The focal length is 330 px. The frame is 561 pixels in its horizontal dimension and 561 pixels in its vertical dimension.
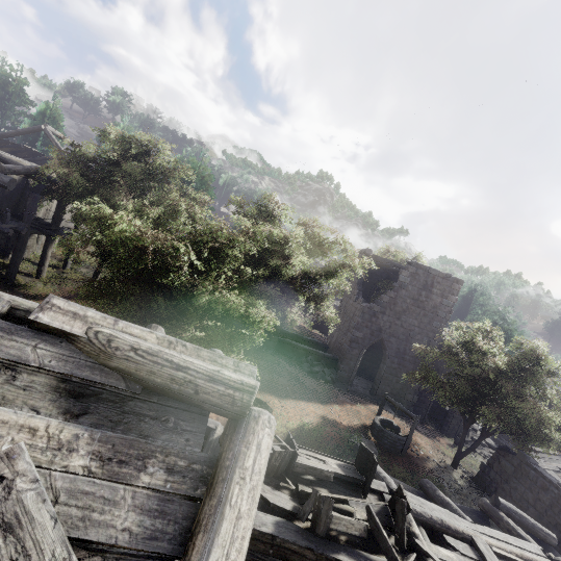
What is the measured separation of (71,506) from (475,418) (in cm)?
1871

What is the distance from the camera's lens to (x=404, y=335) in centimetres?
2249

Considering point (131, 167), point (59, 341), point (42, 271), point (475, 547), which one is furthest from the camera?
point (42, 271)

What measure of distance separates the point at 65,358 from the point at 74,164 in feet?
55.7

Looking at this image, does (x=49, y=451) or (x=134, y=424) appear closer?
(x=49, y=451)

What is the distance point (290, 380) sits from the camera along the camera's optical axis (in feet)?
59.1

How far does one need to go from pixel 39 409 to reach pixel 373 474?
7.52m

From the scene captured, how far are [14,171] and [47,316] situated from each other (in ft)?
55.1

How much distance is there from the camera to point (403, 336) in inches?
886

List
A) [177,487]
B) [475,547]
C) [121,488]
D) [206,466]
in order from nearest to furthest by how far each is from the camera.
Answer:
[121,488] → [177,487] → [206,466] → [475,547]

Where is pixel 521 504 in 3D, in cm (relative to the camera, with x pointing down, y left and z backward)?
(953, -1030, -1369)

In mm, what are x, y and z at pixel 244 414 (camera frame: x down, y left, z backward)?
(1343, 352, -3366)

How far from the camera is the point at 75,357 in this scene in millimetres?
3439

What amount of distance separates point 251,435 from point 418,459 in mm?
16168

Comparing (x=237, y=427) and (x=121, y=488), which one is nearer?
(x=121, y=488)

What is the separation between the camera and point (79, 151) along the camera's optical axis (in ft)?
56.4

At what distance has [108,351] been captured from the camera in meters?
3.50

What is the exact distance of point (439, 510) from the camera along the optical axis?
861 cm

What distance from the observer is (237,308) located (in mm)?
9364

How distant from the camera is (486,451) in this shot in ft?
78.4

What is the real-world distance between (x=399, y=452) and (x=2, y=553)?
16.7m

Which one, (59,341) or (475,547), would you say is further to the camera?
(475,547)

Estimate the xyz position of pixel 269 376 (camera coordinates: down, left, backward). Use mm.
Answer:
(4947, 534, -17284)
